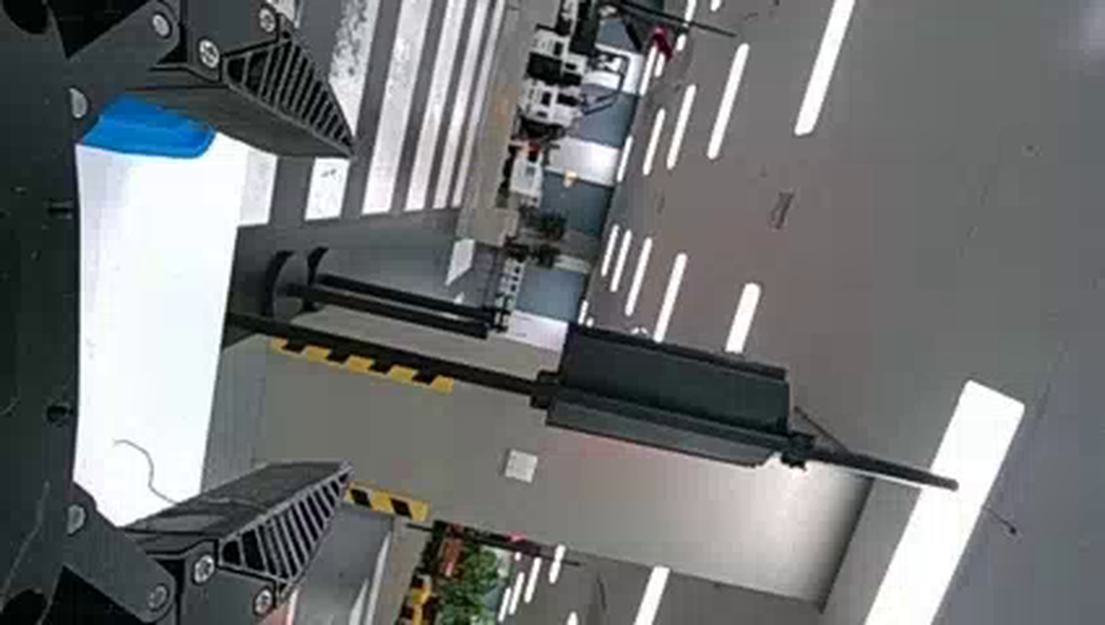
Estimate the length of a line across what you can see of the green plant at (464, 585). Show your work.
True size ≈ 72.7 cm
Endpoints: (447, 584), (494, 588)
Size in the image = √((494 − 447)² + (588 − 584)²) = 47 px
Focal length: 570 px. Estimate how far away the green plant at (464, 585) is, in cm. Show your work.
Distance = focal length × true size / size in the image = 570 × 72.7 / 47 = 881.7 cm
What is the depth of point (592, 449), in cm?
234.7
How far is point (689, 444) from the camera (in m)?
1.684
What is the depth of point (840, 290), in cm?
306.6
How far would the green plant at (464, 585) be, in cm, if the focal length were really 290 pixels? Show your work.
Distance = focal length × true size / size in the image = 290 × 72.7 / 47 = 448.6 cm
